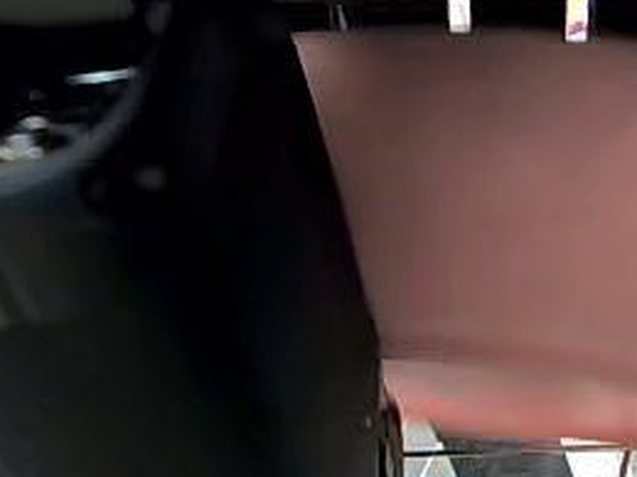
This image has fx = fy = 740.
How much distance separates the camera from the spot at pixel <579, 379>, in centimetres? roughly 8.3 cm
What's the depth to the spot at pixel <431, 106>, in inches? roughly 3.2 in
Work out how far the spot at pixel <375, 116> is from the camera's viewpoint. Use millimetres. roughly 80 mm
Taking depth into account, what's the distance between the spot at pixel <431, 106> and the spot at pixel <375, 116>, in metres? roughly 0.006 m
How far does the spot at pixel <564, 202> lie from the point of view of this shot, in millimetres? roughly 77 mm
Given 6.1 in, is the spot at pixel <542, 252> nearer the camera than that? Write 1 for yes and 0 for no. 1
